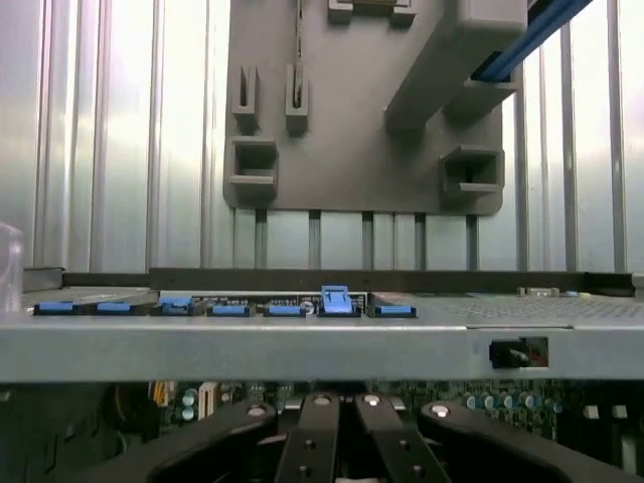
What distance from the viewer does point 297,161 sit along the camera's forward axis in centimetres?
29.2

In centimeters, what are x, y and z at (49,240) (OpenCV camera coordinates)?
(-19.3, -0.4, 27.9)

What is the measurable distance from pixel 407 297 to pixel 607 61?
0.264 meters

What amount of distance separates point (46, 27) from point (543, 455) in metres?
0.383

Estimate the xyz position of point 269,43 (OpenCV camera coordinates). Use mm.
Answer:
(-39, -150, 293)

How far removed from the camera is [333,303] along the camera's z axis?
0.503 feet

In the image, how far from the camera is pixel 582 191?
1.010 ft

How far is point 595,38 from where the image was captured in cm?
31.7

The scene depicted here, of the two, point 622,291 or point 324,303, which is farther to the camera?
point 622,291

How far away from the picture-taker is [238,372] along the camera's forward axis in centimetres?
12.1

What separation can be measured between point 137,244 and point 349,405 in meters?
0.224

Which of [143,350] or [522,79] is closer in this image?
[143,350]

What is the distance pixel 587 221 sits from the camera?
0.306m

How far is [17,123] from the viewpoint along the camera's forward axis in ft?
0.926

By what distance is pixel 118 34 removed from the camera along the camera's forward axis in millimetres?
292

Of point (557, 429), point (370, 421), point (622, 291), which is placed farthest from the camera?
point (557, 429)

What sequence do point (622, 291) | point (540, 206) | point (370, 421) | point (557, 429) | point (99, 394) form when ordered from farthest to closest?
1. point (540, 206)
2. point (557, 429)
3. point (622, 291)
4. point (99, 394)
5. point (370, 421)

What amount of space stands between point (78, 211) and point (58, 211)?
0.045 feet

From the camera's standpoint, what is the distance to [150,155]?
0.948 ft

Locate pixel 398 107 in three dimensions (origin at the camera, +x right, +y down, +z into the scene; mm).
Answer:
(52, -93, 265)

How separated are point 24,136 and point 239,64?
164 mm

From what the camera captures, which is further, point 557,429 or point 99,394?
point 557,429

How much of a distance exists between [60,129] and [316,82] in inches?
7.47
